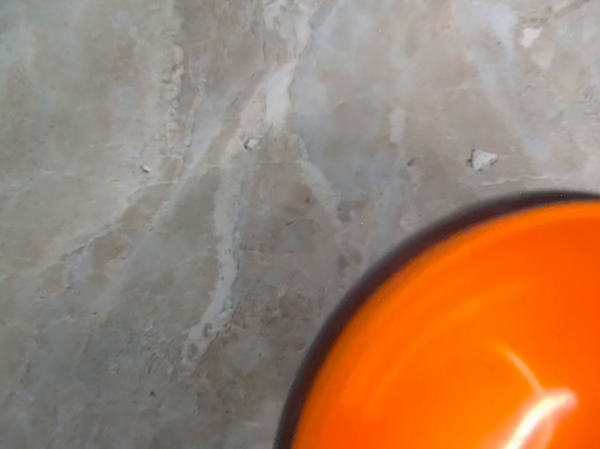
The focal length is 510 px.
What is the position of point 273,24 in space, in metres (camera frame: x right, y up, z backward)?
(-0.009, 0.060, -0.162)

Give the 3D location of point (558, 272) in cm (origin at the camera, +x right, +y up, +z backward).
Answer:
(5.7, -1.0, -11.6)

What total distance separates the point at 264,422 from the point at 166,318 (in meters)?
0.042

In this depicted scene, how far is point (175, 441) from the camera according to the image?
0.506 ft

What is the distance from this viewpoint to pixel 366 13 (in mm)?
165

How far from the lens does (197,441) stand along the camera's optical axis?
0.155m

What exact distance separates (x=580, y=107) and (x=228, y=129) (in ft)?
0.383

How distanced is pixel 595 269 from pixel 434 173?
0.061 m

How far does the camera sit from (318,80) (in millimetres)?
163

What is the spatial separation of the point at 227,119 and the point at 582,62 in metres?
0.119

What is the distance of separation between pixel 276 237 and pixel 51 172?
0.232 feet

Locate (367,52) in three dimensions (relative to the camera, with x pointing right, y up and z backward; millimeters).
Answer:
(21, 52, -165)

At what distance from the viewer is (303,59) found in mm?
163

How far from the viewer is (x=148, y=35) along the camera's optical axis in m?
0.158

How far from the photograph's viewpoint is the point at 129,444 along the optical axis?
153 mm

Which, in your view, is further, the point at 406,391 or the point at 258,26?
the point at 258,26

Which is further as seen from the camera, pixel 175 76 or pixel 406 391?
pixel 175 76

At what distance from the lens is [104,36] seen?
156 millimetres

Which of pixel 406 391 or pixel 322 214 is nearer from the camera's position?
pixel 406 391

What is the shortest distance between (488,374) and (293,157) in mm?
80

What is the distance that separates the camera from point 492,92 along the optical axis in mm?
169
